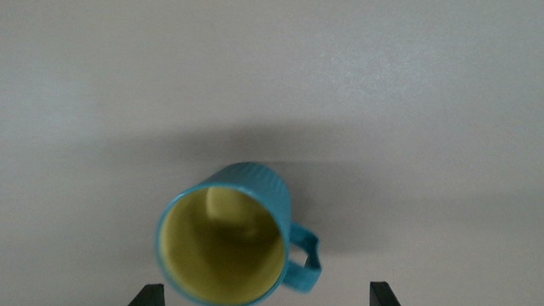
Verify: TCP axis passes within 2.1 centimetres of the cup. Yes or no?
no
What's the depth of the cup in this frame?
30.6 centimetres
